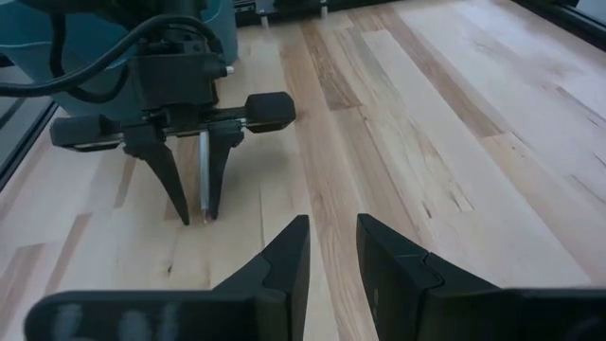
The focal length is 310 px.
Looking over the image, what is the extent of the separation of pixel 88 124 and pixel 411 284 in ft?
0.899

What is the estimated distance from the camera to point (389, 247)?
0.253 ft

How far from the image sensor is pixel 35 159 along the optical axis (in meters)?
0.354

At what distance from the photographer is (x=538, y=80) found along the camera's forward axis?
36.5 centimetres

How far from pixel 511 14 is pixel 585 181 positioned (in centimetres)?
35.5

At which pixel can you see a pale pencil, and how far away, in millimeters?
(203, 175), 273 millimeters

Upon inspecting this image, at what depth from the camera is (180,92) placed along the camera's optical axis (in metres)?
0.219

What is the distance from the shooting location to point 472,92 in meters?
0.361

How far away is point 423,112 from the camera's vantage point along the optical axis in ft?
1.134

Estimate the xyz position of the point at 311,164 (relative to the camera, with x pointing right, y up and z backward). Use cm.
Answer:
(0.7, 0.8, -30.8)

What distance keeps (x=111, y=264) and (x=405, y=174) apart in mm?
267

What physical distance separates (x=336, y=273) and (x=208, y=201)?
0.406ft

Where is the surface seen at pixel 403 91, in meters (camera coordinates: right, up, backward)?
(0.122, 0.099, -0.376)

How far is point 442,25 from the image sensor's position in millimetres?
485

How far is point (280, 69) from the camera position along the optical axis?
438 mm

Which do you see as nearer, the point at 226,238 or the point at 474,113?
the point at 226,238

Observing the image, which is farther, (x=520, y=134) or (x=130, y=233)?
(x=520, y=134)

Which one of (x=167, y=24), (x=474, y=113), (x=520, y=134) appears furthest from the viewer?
(x=474, y=113)
